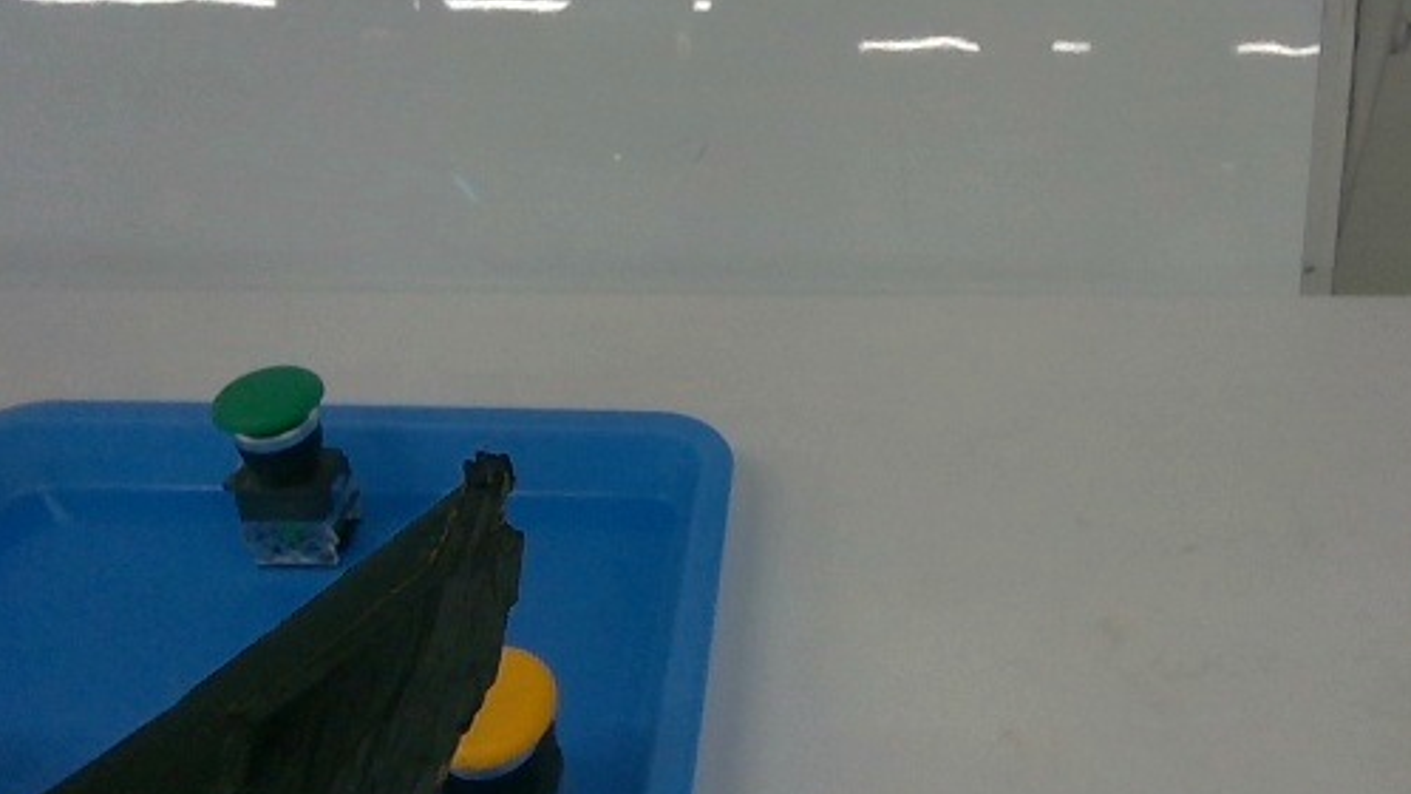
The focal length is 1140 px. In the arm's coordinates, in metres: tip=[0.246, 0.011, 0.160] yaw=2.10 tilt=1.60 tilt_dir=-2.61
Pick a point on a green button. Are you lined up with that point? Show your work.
Green button: at (273, 412)
Spot straight below the gripper: below the image
Gap right in the image ≈ -0.230 m
Gap up in the image ≈ 0.254 m
Image right, in the arm's axes = (cos(yaw), sin(yaw)) = (cos(2.10), sin(2.10)) = (-0.505, 0.863)
Image up, in the arm's axes = (-sin(yaw), cos(yaw)) = (-0.863, -0.505)
Move = gap right × image right + gap up × image up = -0.230 × (-0.505, 0.863) + 0.254 × (-0.863, -0.505) = (-0.103, -0.327) m
Target = tip + move = (0.246, 0.011) + (-0.103, -0.327) = (0.143, -0.316) m
Distance to move = √((-0.103)² + (-0.327)²) = 0.343 m
Lined up (within 0.02 m)? 0.343 ≥ 0.02, so no
